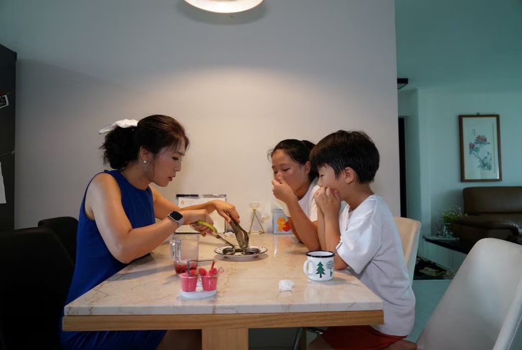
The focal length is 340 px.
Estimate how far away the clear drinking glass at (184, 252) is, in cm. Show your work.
Endpoints: (181, 235), (181, 273)
Actual size ≈ 12.8 cm
Apparent size = 273 − 235 = 38 px
Depth = focal length × actual size ÷ apparent size = 340 × 12.8 ÷ 38 = 114.5 cm
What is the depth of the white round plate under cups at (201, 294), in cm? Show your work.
Endpoints: (180, 295), (216, 294)
Actual size ≈ 8.7 cm
Apparent size = √((216 − 180)² + (295 − 294)²) = 36 px
Depth = focal length × actual size ÷ apparent size = 340 × 8.7 ÷ 36 = 82.2 cm
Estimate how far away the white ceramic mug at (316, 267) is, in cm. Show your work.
Endpoints: (303, 266), (333, 266)
Actual size ≈ 8.5 cm
Apparent size = 333 − 303 = 30 px
Depth = focal length × actual size ÷ apparent size = 340 × 8.5 ÷ 30 = 96.3 cm
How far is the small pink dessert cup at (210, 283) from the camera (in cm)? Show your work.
Endpoints: (201, 280), (217, 280)
Actual size ≈ 4.2 cm
Apparent size = 217 − 201 = 16 px
Depth = focal length × actual size ÷ apparent size = 340 × 4.2 ÷ 16 = 89.2 cm
